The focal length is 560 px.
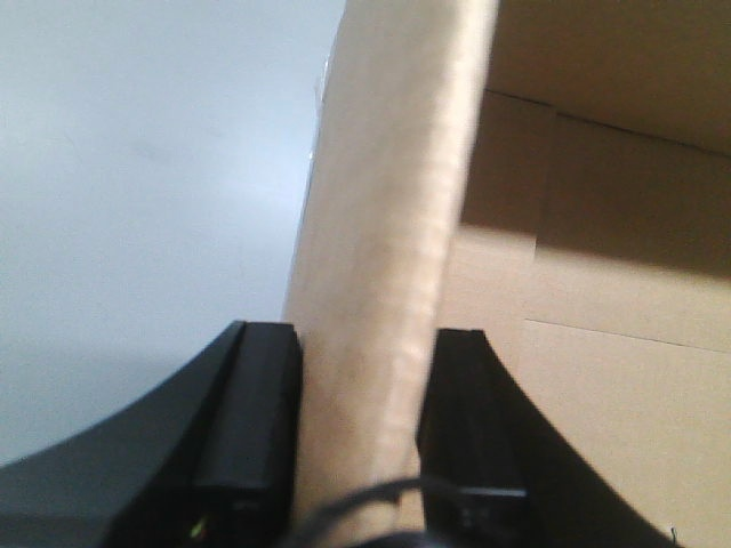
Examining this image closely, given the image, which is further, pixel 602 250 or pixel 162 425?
pixel 602 250

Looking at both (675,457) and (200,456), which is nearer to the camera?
(200,456)

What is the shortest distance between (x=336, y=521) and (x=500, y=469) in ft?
0.073

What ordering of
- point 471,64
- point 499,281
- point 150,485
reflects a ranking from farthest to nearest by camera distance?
1. point 499,281
2. point 471,64
3. point 150,485

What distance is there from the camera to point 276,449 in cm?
8.0

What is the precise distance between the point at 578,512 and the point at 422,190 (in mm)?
45

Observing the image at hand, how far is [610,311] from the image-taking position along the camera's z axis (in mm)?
356

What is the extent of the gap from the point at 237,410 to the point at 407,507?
0.162m

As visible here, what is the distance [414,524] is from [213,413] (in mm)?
184

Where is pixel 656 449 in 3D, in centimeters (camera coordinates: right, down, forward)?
(18.8, 12.4, 35.0)

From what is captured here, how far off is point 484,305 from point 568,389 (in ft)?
0.238

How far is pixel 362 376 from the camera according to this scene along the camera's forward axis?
79 mm

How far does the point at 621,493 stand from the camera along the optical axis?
0.335m

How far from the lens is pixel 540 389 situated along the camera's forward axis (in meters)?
0.334

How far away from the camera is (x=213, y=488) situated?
0.236 feet

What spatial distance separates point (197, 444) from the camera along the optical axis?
0.253ft

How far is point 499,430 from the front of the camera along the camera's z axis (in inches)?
3.21

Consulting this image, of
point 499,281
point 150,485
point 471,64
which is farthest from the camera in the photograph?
point 499,281

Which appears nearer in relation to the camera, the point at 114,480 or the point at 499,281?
the point at 114,480

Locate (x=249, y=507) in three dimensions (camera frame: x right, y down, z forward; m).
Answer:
(-0.013, 0.033, 0.073)

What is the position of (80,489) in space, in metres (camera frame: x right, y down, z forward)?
(-0.029, 0.026, 0.061)

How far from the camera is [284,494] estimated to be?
8.1 cm

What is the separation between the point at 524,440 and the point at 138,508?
0.052 metres
